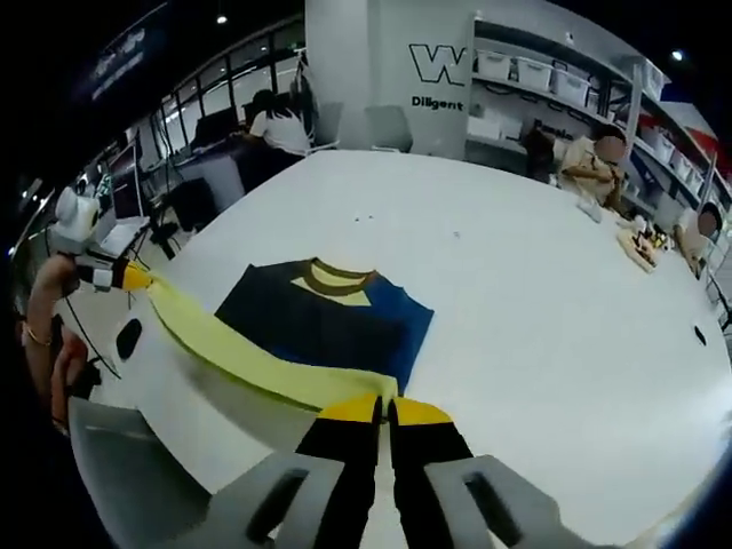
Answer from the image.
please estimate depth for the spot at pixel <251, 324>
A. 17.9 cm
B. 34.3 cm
B.
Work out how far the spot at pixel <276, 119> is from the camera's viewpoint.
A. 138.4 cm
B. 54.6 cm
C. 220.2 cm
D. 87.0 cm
A.
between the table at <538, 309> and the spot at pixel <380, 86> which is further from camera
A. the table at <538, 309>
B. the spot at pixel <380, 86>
B.
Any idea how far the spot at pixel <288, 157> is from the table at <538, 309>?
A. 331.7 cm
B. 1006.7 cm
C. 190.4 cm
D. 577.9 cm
C.
